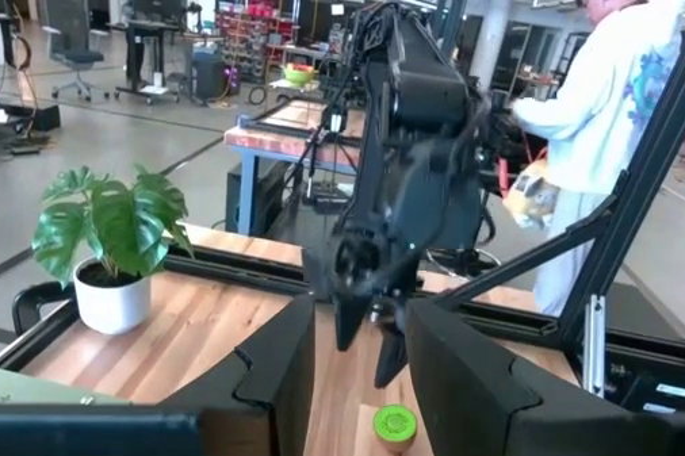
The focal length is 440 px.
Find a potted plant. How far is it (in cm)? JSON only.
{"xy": [106, 214], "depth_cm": 48.0}
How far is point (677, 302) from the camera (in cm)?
264.6
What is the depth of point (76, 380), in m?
0.519
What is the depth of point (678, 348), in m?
0.697
